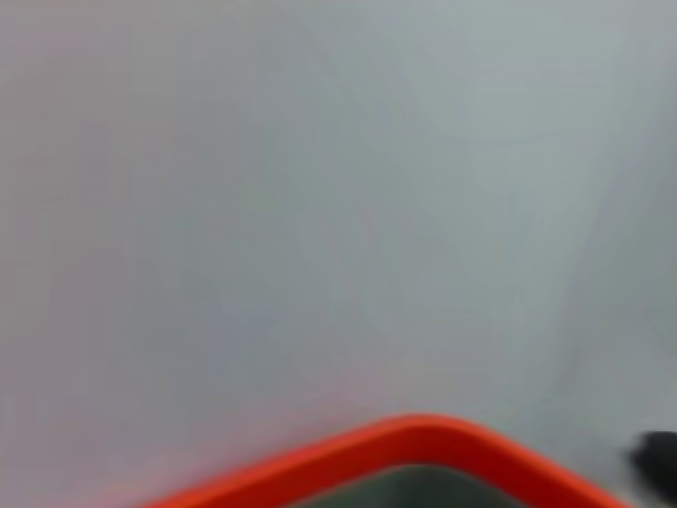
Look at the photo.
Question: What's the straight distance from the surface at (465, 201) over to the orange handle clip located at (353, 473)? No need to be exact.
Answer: About 14 cm.

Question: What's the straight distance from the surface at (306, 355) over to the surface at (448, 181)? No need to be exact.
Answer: About 11 cm.

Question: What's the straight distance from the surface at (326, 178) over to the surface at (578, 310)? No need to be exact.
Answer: About 28 cm.

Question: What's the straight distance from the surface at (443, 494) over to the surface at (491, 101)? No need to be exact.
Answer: About 19 cm.

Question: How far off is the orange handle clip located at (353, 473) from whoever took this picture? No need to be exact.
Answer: About 40 cm.

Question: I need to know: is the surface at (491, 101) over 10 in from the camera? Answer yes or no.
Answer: Yes.

